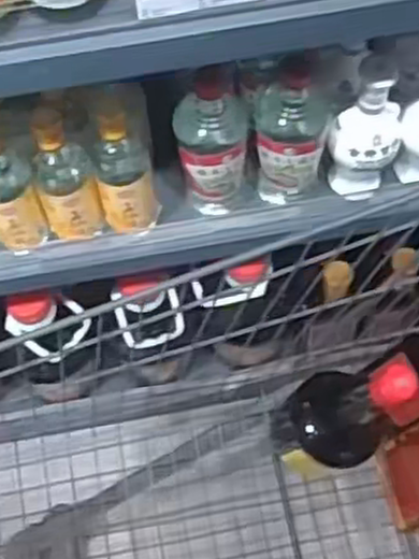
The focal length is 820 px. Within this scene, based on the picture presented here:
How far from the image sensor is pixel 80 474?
0.878 metres

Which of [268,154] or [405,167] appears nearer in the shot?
[268,154]

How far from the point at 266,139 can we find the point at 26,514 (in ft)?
1.477

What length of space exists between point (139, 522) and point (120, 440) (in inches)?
3.34

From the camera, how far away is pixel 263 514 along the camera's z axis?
86.7 cm

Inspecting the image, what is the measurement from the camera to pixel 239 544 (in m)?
0.857

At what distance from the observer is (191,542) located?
0.865m

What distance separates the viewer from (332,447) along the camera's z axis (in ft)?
2.660

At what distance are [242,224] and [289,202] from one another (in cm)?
5.8

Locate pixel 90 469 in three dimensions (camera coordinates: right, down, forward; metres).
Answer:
(-0.125, 0.198, 0.882)

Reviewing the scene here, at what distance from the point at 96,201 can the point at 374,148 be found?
0.943 feet

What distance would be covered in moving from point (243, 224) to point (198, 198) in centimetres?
6.1

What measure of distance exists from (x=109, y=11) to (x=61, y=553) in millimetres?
539

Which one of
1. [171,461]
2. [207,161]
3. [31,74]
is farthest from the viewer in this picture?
[171,461]

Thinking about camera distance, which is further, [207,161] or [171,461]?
[171,461]

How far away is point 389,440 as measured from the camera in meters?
0.872

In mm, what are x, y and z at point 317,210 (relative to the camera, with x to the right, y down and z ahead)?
(120, -78, 914)

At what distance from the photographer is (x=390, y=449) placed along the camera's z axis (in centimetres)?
86.8

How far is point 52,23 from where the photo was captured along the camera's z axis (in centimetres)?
60.7

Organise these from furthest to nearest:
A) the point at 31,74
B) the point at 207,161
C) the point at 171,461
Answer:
1. the point at 171,461
2. the point at 207,161
3. the point at 31,74

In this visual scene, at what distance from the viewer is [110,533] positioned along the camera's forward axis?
865 millimetres

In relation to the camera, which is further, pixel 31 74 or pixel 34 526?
pixel 34 526

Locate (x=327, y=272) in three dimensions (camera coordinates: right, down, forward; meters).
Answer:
(0.153, -0.010, 1.080)
